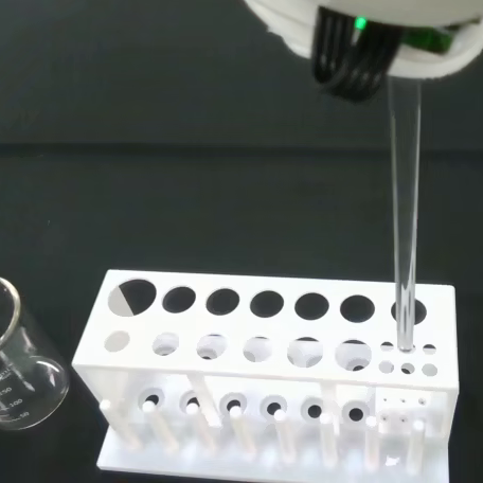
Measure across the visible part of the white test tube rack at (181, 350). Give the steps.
Physical span ≈ 23.0 cm
Edges: (77, 370), (458, 388)
Span in pixels = sqrt((458 - 77)^2 + (388 - 370)^2) = 381 px
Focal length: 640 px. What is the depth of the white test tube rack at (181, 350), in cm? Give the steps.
Distance = focal length * physical span / span in pixels = 640 * 23.0 / 381 = 38.6 cm
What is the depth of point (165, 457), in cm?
43.8
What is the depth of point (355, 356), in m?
0.407
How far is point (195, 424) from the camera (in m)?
0.399
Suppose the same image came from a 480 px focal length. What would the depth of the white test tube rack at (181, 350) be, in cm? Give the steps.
Distance = focal length * physical span / span in pixels = 480 * 23.0 / 381 = 29.0 cm
